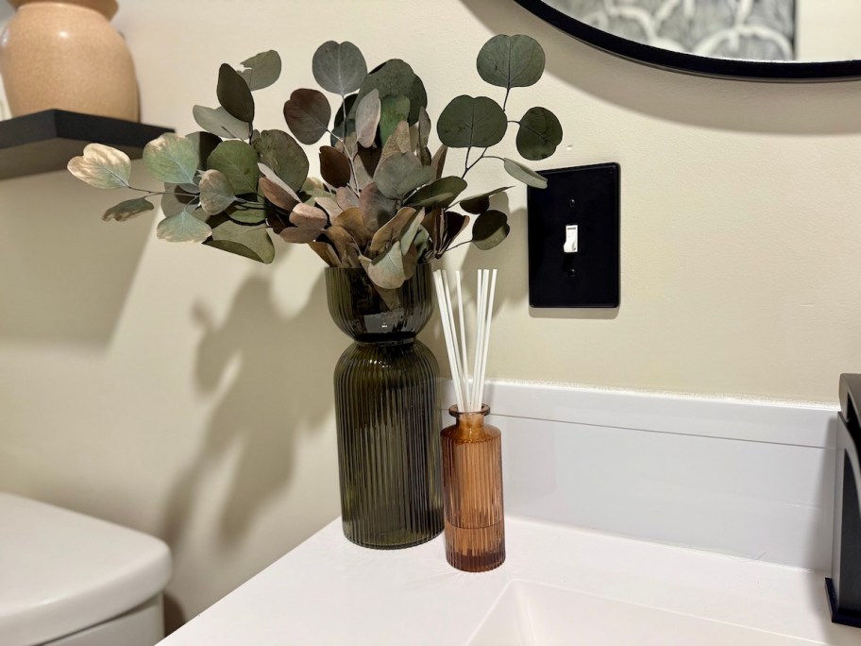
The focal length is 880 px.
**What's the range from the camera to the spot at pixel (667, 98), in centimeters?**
67.0

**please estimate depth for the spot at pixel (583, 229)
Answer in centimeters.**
70.7

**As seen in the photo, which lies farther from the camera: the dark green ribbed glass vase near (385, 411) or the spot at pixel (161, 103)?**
spot at pixel (161, 103)

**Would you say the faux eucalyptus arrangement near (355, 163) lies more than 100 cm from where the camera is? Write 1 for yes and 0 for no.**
0

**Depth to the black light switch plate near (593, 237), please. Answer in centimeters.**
70.4

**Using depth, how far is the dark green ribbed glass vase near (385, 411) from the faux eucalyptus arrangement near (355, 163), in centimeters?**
19.5

